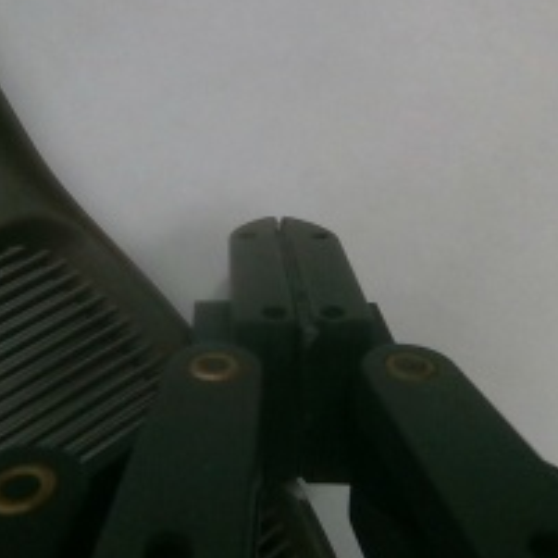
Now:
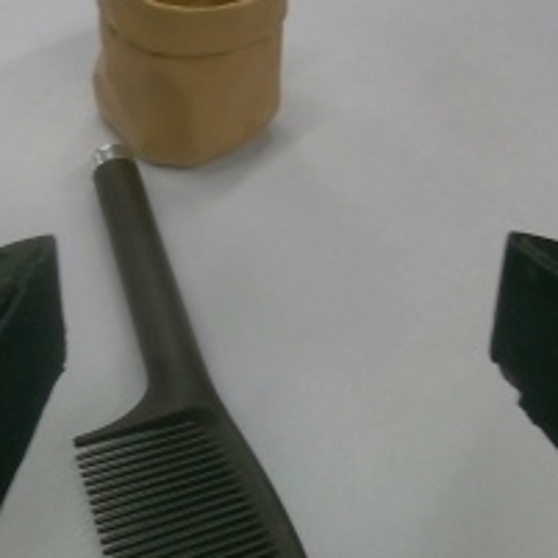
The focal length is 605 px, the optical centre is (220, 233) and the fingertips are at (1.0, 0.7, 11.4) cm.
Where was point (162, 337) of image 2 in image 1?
out of view
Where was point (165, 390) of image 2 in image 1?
out of view
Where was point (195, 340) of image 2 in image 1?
[1, 92]
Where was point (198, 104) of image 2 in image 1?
out of view
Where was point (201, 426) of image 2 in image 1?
[39, 249]
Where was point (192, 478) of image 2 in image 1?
[44, 344]
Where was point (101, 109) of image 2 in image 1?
out of view
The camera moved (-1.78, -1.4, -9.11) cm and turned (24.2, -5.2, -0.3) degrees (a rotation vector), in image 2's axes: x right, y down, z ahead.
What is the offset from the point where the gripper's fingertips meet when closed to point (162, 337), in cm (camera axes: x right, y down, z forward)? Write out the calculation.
In image 1: out of view, so can't triangulate
Depth by eye ≈ 19.4 cm
Right of the camera = (x − centre x) × depth / focal length = (162 − 220) × 19.4 / 605 = -1.9 cm
Down from the camera = (y − centre y) × depth / focal length = (337 − 233) × 19.4 / 605 = 3.3 cm
Offset = (right, down, depth) − fingertips = (-1.9, 3.3, 19.4) − (1.0, 0.7, 11.4) = (-2.9, 2.6, 8.0) cm
Is that point where the fingertips would close? no
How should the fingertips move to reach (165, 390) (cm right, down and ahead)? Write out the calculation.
In image 1: out of view, so can't triangulate
Depth by eye ≈ 18.9 cm
Right of the camera = (x − centre x) × depth / focal length = (165 − 220) × 18.9 / 605 = -1.7 cm
Down from the camera = (y − centre y) × depth / focal length = (390 − 233) × 18.9 / 605 = 4.9 cm
Offset = (right, down, depth) − fingertips = (-1.7, 4.9, 18.9) − (1.0, 0.7, 11.4) = (-2.7, 4.2, 7.5) cm
Is that point where the fingertips would close? no
